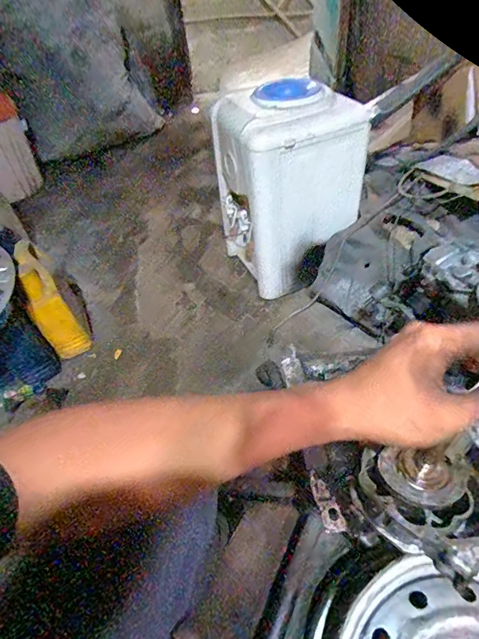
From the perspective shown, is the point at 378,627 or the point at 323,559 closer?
the point at 378,627

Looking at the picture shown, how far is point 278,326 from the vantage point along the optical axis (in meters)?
1.123

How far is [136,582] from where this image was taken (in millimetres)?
407

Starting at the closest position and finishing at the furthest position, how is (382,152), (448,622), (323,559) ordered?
(448,622), (323,559), (382,152)

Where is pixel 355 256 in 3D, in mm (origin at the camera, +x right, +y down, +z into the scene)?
(314, -170, 1049)

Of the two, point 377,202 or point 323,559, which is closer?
point 323,559

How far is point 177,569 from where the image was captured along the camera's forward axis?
1.413ft

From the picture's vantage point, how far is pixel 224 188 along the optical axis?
1137 millimetres

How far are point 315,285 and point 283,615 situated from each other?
0.766 metres

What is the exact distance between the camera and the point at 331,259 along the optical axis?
1.075 m

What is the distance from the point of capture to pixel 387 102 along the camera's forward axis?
3.574 feet

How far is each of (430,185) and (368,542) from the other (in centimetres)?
80.7

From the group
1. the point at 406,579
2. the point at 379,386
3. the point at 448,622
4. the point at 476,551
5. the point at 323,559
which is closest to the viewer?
the point at 379,386

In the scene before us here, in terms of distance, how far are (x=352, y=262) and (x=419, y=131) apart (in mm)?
411

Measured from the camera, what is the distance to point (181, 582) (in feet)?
1.411

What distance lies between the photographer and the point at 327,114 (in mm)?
900

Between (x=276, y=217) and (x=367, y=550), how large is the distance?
0.759 metres

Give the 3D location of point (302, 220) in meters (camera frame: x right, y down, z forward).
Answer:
(0.167, -0.262, 1.029)

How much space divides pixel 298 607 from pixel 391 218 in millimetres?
871

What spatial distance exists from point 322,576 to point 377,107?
3.773ft

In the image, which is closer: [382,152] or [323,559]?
[323,559]

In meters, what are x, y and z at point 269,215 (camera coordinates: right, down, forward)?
(0.079, -0.273, 1.014)

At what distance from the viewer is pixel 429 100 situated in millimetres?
1045
